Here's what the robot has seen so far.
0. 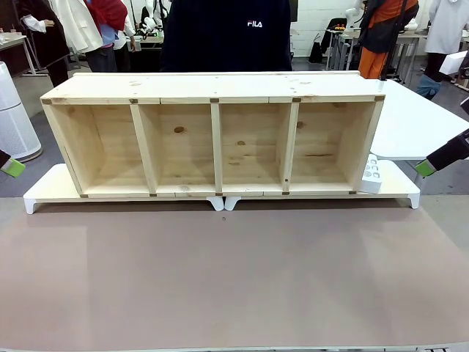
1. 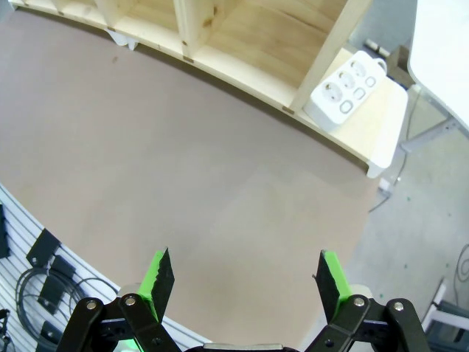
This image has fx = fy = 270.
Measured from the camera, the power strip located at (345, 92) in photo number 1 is 40.3 cm away.
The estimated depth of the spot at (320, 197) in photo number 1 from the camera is 45.8 cm.
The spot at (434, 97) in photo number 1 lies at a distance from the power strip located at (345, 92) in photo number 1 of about 40.9 cm.
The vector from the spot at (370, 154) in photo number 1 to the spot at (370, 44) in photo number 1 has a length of 178.4 cm.
